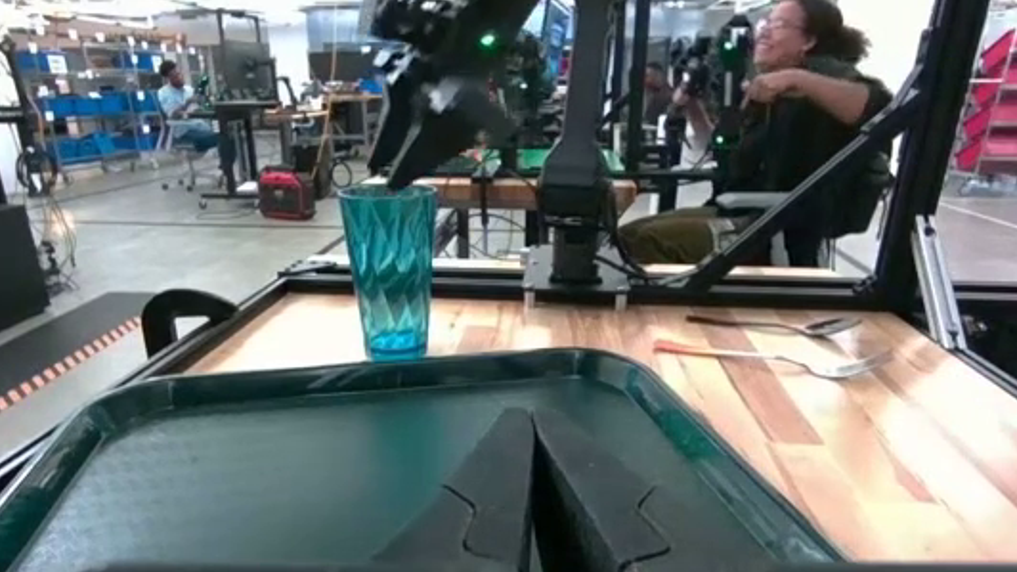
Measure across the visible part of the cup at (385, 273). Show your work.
Physical size ≈ 6.8 cm
Endpoints: (352, 273), (431, 273)
Size in pixels = 431 − 352 = 79 px
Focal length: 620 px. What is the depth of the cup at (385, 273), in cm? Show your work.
Depth = focal length × physical size ÷ size in pixels = 620 × 6.8 ÷ 79 = 53.4 cm
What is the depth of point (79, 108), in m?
4.691
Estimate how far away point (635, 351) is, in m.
0.593
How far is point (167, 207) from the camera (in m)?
4.932
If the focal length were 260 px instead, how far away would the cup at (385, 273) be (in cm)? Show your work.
Depth = focal length × physical size ÷ size in pixels = 260 × 6.8 ÷ 79 = 22.4 cm
